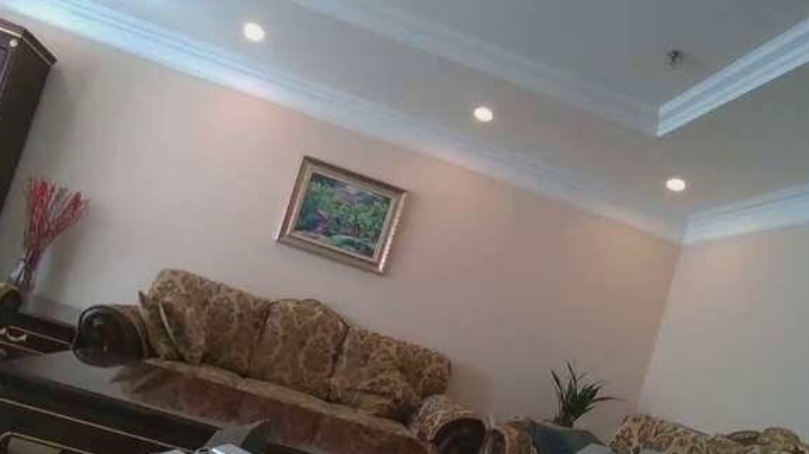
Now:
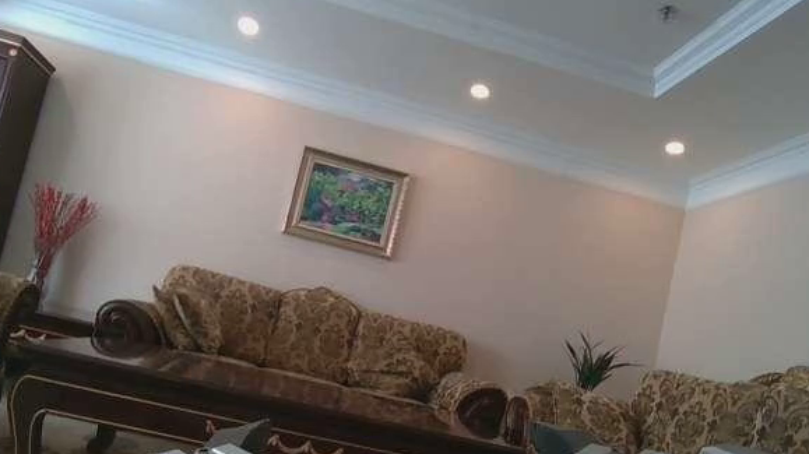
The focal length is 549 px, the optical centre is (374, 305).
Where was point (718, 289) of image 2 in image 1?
[708, 330]
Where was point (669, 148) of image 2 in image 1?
[671, 185]
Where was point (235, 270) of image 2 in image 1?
[225, 276]
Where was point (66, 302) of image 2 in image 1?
[52, 297]
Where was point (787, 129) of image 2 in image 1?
[788, 177]
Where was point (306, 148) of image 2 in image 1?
[305, 158]
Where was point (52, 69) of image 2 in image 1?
[53, 60]
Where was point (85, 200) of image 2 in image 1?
[78, 196]
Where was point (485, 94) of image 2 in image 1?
[489, 117]
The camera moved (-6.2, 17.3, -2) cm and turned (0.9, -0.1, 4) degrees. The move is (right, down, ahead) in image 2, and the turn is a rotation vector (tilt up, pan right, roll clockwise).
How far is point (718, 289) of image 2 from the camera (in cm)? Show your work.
Same point in image 1: (708, 330)
Lens distortion: small
With the camera's turn undone = (708, 330) rotated by (-0.9, 0.1, -4) degrees = (711, 315)
Shift in y = 315 - 289 = 26 px
Pixels from centre = 315 - 305 = 10 px
Depth = (focal length · move down - pixels from centre · move ahead) / shift = (549 · 17.3 - 10 · (-2)) / 26 = (9497.7 - (-20)) / 26 = 9517.7 / 26 = 366.1 cm
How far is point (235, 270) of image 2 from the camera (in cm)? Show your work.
Same point in image 1: (225, 276)
Lens distortion: small
With the camera's turn undone = (225, 276) rotated by (-0.9, 0.1, -4) degrees = (225, 295)
Shift in y = 295 - 270 = 25 px
Pixels from centre = 295 - 305 = -10 px
Depth = (focal length · move down - pixels from centre · move ahead) / shift = (549 · 17.3 - (-10) · (-2)) / 25 = (9497.7 - 20) / 25 = 9477.7 / 25 = 379.1 cm
